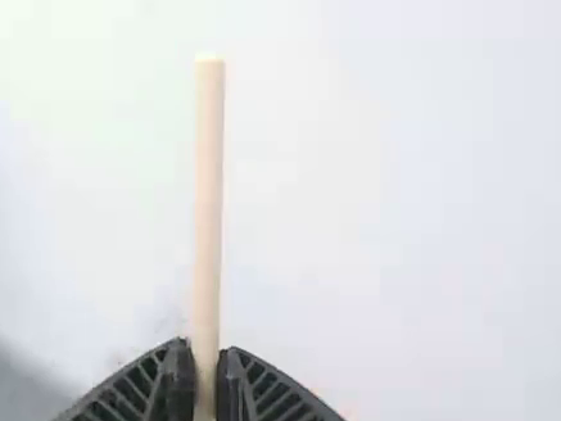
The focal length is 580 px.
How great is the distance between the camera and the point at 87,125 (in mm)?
471

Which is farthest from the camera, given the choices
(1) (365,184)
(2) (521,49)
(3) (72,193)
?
(3) (72,193)

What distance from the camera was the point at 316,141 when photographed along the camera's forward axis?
0.402 metres

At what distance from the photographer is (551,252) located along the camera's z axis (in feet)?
1.197

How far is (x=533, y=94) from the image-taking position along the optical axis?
0.349 m

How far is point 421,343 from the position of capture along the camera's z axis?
41.3cm

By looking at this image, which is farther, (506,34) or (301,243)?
(301,243)

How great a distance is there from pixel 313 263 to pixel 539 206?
0.504 ft

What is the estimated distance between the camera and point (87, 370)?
1.742 ft

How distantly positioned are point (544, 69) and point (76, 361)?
45.4 cm

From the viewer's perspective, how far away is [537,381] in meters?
0.390

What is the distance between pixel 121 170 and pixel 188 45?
11.8 centimetres

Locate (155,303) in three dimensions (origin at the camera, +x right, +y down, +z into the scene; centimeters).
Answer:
(-10.9, 8.1, 49.7)

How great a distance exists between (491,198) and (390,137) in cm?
7.2

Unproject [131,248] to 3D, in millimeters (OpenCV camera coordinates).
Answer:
(-128, 32, 491)

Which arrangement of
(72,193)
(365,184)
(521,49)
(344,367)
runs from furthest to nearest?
1. (72,193)
2. (344,367)
3. (365,184)
4. (521,49)

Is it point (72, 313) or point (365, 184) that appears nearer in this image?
point (365, 184)

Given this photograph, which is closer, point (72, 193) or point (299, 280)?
point (299, 280)

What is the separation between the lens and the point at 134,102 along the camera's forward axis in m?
0.450

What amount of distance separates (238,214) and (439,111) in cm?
16.3

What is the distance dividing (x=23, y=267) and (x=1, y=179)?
0.283 feet

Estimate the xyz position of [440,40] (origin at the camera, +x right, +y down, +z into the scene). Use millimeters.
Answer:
(96, -102, 361)

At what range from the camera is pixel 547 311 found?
0.375 metres
